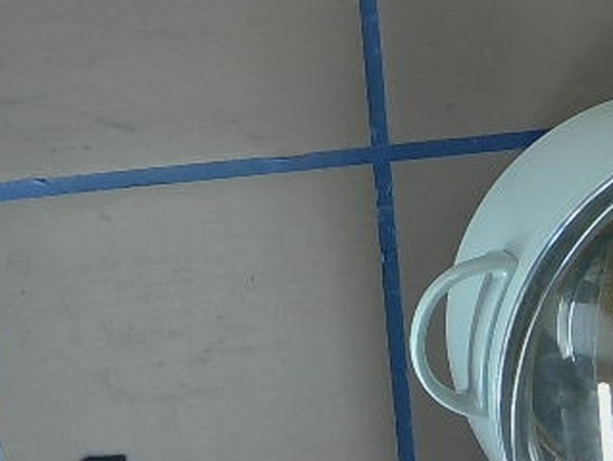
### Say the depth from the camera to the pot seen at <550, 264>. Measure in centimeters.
about 37.1 centimeters

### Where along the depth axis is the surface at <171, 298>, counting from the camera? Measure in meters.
about 0.513 meters

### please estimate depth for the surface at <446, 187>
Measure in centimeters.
about 50.0 centimeters

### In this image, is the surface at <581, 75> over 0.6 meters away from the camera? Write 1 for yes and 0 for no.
0

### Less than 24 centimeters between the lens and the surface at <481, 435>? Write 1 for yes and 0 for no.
0

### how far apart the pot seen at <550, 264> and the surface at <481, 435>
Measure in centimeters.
about 10.2 centimeters

